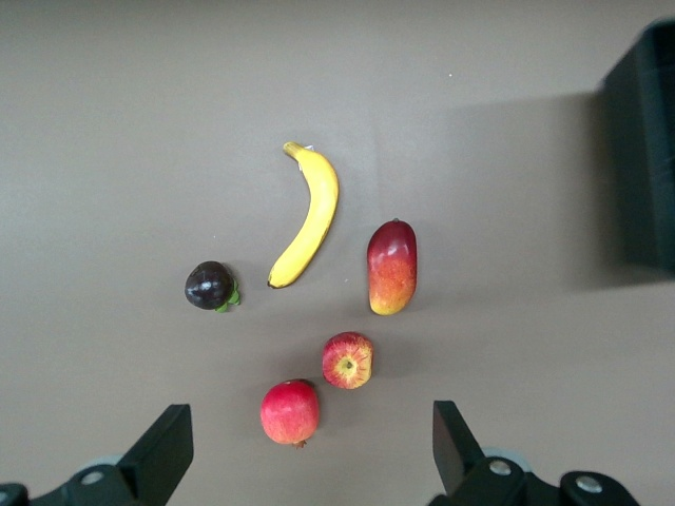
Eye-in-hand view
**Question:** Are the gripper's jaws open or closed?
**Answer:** The gripper's jaws are open.

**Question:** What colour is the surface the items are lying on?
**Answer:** Plain grey

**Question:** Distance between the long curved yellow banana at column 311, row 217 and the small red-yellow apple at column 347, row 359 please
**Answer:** ~7.3 inches

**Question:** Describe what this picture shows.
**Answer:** A banana, a mango, an apple, a pomegranate and a dark round item with a green top lie on a plain surface, with gripper jaws at the bottom and part of a dark container at the right.

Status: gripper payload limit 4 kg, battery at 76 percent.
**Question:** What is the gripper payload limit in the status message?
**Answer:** The gripper payload limit is 4 kg.

